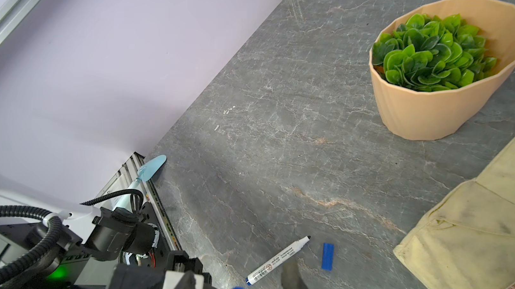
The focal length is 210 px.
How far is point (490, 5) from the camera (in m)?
0.230
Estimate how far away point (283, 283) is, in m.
0.095
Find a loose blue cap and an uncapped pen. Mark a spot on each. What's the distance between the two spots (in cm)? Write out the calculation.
Loose blue cap: at (327, 257), depth ~ 30.6 cm
Uncapped pen: at (278, 260), depth ~ 33.6 cm
Gap across the image ~ 6.7 cm
Depth gap = 33.6 - 30.6 = 3.0 cm
Total distance = sqrt(gap across the image**2 + depth gap**2) = sqrt(6.7**2 + 3.0**2) = 7.3 cm
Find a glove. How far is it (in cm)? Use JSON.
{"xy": [476, 235], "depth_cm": 24.7}
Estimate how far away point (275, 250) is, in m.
0.357
